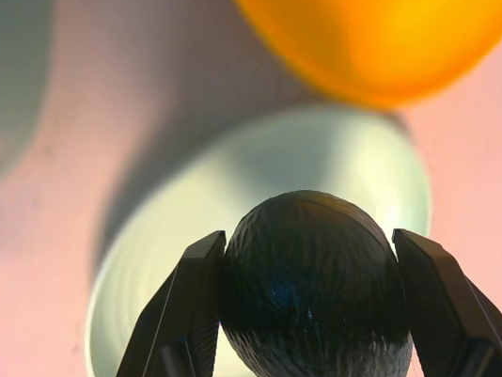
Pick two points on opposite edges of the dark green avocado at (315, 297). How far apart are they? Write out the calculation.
Physical span ≈ 5.2 cm
Edge pixels: (219, 297), (403, 297)
Span in the image = 403 - 219 = 184 px
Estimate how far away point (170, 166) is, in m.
0.153
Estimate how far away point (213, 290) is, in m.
0.104
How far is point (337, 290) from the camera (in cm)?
9.3
